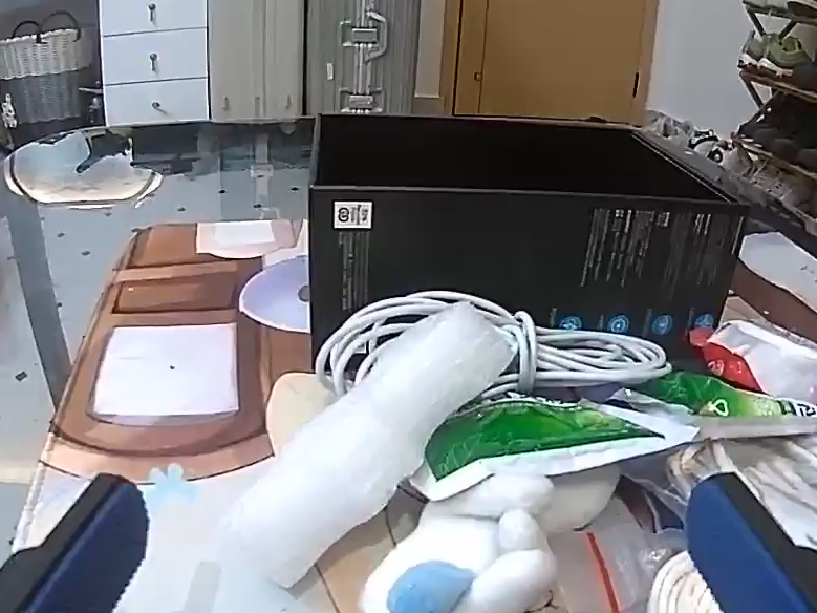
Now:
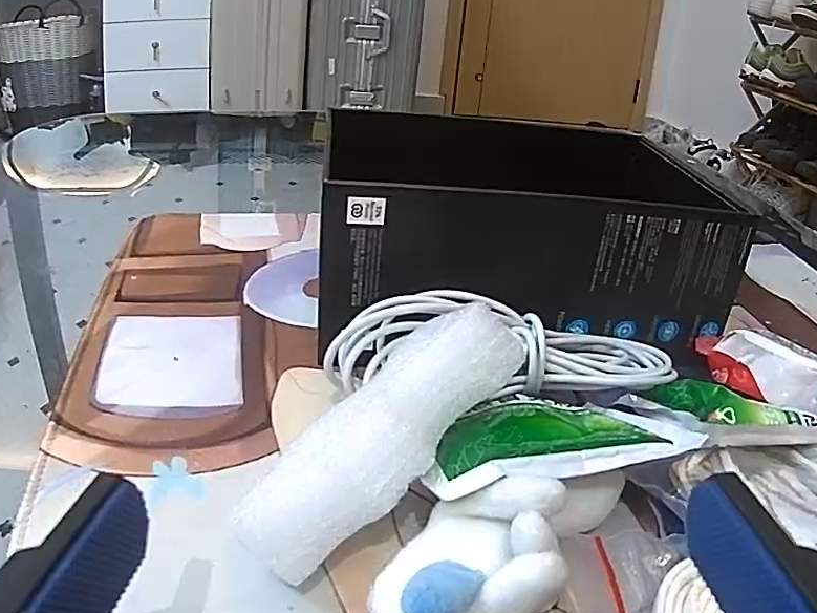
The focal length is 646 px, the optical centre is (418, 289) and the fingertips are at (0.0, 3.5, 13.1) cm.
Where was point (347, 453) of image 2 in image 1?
[333, 456]
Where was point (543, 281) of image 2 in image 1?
[535, 279]
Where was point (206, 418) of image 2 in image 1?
[201, 425]
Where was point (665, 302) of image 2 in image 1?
[657, 296]
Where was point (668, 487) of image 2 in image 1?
[662, 482]
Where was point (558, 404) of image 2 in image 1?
[550, 401]
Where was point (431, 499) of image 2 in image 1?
[421, 499]
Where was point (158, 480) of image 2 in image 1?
[155, 487]
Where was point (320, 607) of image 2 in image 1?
[313, 608]
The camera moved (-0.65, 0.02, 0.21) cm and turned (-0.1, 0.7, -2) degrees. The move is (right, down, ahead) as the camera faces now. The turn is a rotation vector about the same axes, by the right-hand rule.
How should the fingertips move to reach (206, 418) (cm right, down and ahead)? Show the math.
Same point in image 1: (201, 425)
Lens distortion: too large to triangulate
Depth by eye ≈ 21.0 cm
Right of the camera ≈ -7.3 cm
Down from the camera ≈ 4.4 cm
From the fingertips = (right, down, depth) - fingertips = (-7.3, 4.4, 21.0) - (0.0, 3.5, 13.1) = (-7.3, 0.9, 7.9) cm
Between the fingers? no
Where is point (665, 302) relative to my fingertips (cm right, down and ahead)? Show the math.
Same point in image 1: (657, 296)
Lens distortion: too large to triangulate
Depth by eye ≈ 25.0 cm
Right of the camera ≈ 10.1 cm
Down from the camera ≈ 0.5 cm
From the fingertips = (right, down, depth) - fingertips = (10.1, 0.5, 25.0) - (0.0, 3.5, 13.1) = (10.1, -3.0, 11.9) cm
Between the fingers? no
